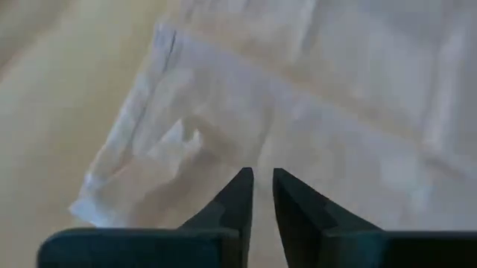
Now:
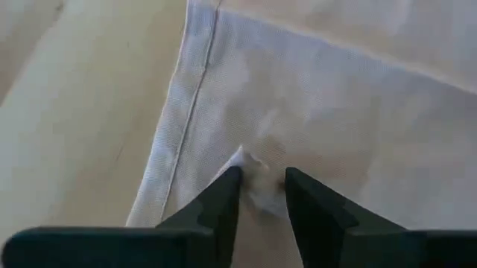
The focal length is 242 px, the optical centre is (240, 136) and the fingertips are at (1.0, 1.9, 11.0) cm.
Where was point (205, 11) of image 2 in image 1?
[167, 32]
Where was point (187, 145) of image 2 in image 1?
[144, 117]
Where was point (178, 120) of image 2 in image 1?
[140, 99]
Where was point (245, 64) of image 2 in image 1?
[190, 69]
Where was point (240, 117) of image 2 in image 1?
[182, 102]
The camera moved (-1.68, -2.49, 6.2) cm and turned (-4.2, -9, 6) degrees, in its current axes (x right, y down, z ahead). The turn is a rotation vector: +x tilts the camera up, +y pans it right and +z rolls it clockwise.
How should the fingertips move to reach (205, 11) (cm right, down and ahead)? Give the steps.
Match in image 1: (167, 32)
Lens distortion: small, but the shift is too small to rely on once the turn is undone
Depth by eye ≈ 11.8 cm
Right of the camera = (x - centre x) · depth / focal length = (205 - 240) · 11.8 / 242 = -1.7 cm
Down from the camera = (y - centre y) · depth / focal length = (11 - 136) · 11.8 / 242 = -6.1 cm
From the fingertips = (right, down, depth) - fingertips = (-1.7, -6.1, 11.8) - (1.0, 1.9, 11.0) = (-2.7, -8.0, 0.8) cm
Between the fingers? no
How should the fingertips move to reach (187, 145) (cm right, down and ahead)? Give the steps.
Match in image 1: (144, 117)
Lens distortion: small
With the camera's turn undone = (144, 117) rotated by (4.2, 9, -6) degrees = (183, 108)
Disparity in y = 108 - 145 = -37 px
Pixels from centre = 108 - 136 = -28 px
Depth = (focal length · move down - pixels from centre · move ahead) / disparity = (242 · (-2.49) - (-28) · 6.2) / (-37) = (-602.58 - (-173.6)) / (-37) = -428.98 / (-37) = 11.6 cm
Right of the camera = (x - centre x) · depth / focal length = (187 - 240) · 11.6 / 242 = -2.5 cm
Down from the camera = (y - centre y) · depth / focal length = (145 - 136) · 11.6 / 242 = 0.4 cm
From the fingertips = (right, down, depth) - fingertips = (-2.5, 0.4, 11.6) - (1.0, 1.9, 11.0) = (-3.5, -1.5, 0.6) cm
Between the fingers? maybe
